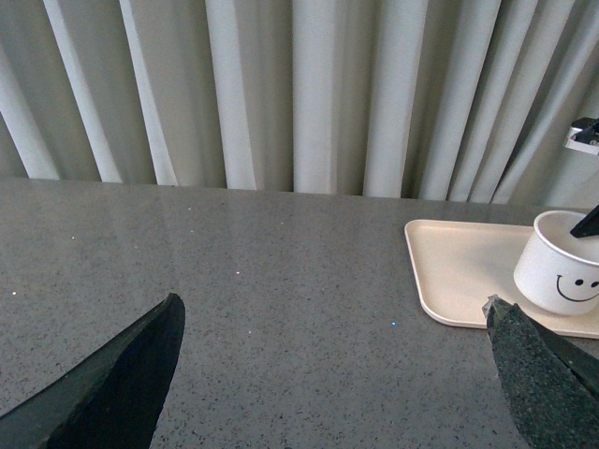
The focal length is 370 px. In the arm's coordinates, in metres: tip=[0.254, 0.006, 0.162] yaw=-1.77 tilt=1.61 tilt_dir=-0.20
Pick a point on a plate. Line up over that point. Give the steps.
Plate: pixel (459, 282)
Going straight down, the gripper lands: below the picture
Error right in the picture ≈ 0.206 m
Error up in the picture ≈ 0.315 m
Picture right, in the arm's axes = (cos(yaw), sin(yaw)) = (cos(-1.77), sin(-1.77)) = (-0.198, -0.980)
Picture up, in the arm's axes = (-sin(yaw), cos(yaw)) = (0.980, -0.198)
Move = error right × picture right + error up × picture up = 0.206 × (-0.198, -0.980) + 0.315 × (0.980, -0.198) = (0.268, -0.264) m
New position = tip + move = (0.254, 0.006) + (0.268, -0.264) = (0.522, -0.258) m
Distance to move = √(0.268² + (-0.264)²) = 0.376 m
Already lined up (within 0.02 m)? 0.376 ≥ 0.02, so no
